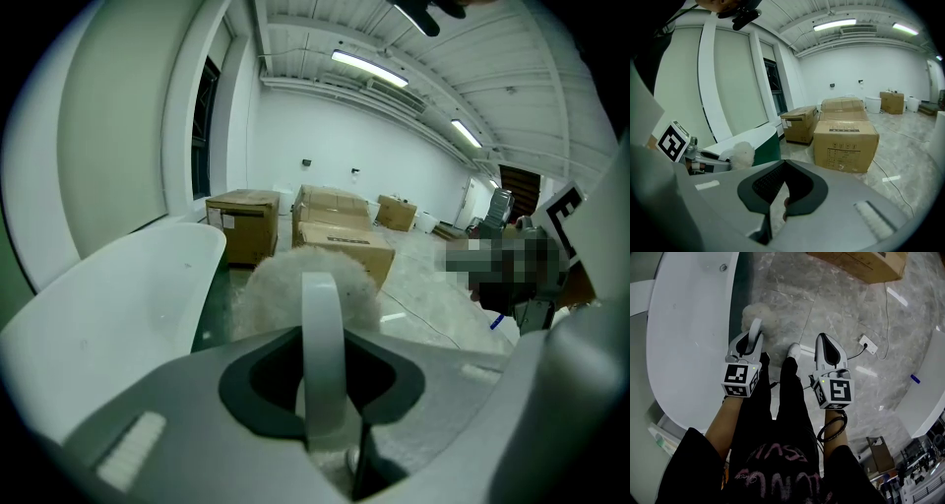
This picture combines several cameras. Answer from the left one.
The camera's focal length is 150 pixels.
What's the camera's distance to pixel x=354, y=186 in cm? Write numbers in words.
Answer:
Three hundred centimetres.
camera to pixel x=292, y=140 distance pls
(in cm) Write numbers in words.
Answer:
Two hundred thirty-seven centimetres.
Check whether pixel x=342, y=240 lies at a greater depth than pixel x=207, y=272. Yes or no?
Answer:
Yes.
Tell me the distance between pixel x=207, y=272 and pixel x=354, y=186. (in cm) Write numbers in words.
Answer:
Three hundred twenty-seven centimetres.
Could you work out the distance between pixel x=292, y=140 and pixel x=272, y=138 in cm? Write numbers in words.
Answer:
Thirty-eight centimetres.
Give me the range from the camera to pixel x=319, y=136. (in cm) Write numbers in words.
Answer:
Two hundred forty-one centimetres.
